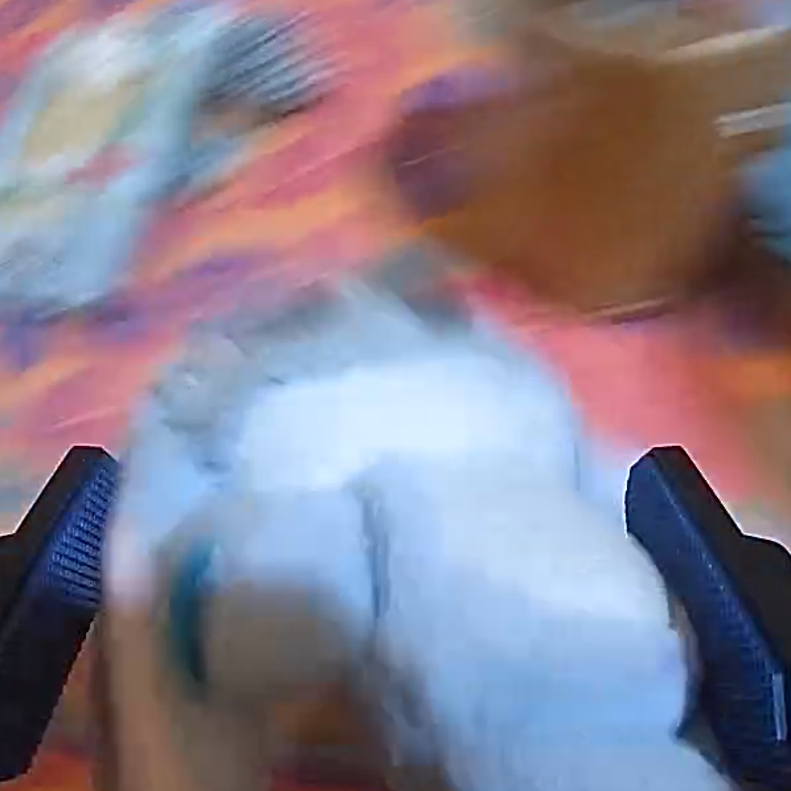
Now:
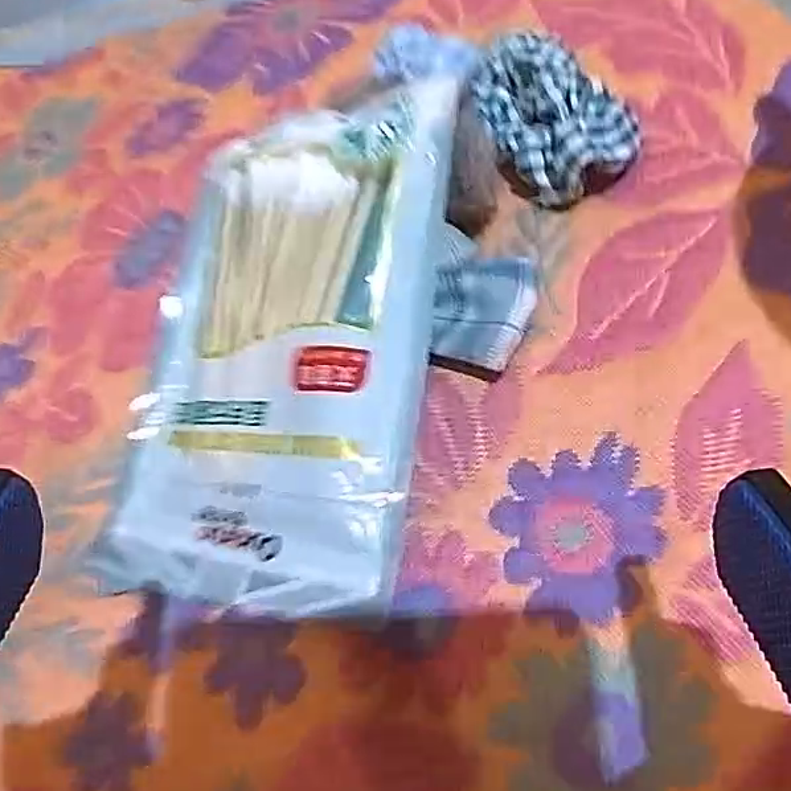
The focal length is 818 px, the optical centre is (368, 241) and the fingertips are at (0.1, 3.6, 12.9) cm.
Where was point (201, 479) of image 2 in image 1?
[2, 232]
